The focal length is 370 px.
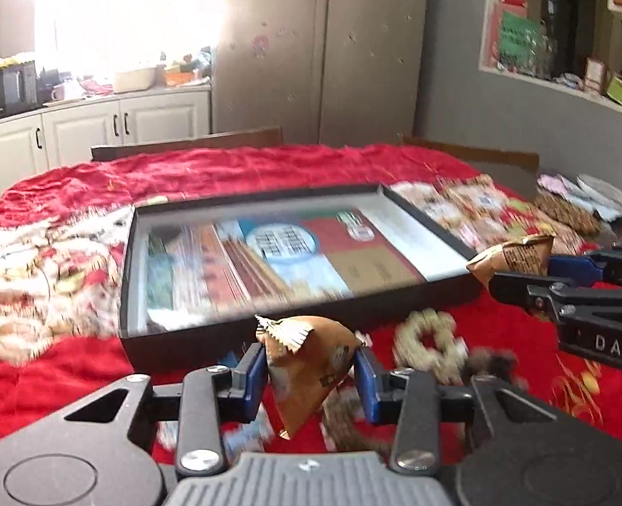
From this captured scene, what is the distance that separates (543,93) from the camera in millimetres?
986

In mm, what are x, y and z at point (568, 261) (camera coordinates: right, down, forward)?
(158, 4, 187)

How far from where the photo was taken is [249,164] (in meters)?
0.638

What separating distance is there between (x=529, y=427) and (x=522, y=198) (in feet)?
2.112

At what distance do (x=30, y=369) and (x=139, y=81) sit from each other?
72.48 inches

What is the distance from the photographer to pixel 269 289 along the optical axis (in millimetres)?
331

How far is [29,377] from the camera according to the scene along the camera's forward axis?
215 millimetres

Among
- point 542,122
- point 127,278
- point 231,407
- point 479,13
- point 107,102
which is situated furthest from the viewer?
point 107,102

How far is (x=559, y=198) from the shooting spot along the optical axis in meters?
0.716

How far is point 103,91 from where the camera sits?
158.6cm

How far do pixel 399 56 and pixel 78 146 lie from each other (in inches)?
64.25

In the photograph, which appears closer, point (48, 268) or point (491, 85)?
point (48, 268)

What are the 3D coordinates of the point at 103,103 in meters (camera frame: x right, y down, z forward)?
(-1.035, -0.754, 1.530)

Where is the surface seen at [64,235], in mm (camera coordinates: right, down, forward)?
(-316, -25, 400)

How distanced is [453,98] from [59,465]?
1.713 meters

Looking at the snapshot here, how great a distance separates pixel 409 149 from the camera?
79.3cm

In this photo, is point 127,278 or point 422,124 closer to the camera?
point 127,278

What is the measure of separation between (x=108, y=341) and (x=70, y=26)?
237.5cm

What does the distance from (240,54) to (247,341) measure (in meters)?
1.378

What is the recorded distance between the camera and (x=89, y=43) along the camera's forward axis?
1.693 metres

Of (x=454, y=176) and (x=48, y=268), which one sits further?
(x=454, y=176)

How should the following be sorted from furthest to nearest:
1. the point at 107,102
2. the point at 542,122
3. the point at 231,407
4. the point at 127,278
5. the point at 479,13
the point at 107,102
the point at 479,13
the point at 542,122
the point at 127,278
the point at 231,407

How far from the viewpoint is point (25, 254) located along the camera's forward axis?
1.162 feet
